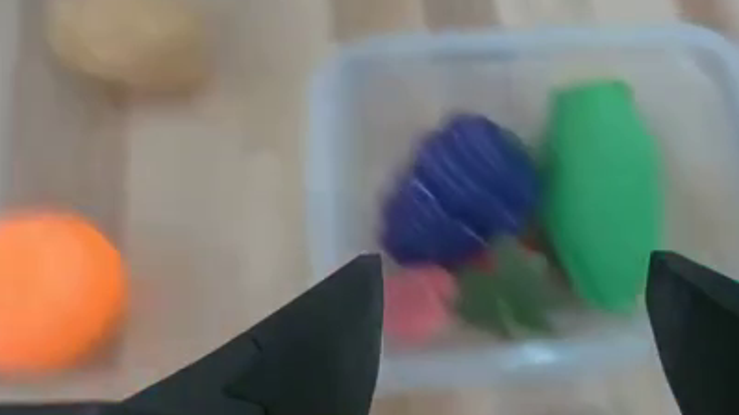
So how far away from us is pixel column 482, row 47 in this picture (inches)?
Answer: I'd say 8.7in.
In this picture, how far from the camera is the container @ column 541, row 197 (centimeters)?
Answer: It's 21.9cm away.
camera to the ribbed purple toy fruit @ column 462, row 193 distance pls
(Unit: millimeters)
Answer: 209mm.
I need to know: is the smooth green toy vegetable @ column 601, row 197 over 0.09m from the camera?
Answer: Yes
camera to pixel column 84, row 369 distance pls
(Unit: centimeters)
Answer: It's about 23.5cm away.
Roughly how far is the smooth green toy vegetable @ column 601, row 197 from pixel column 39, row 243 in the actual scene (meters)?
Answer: They're about 0.187m apart.
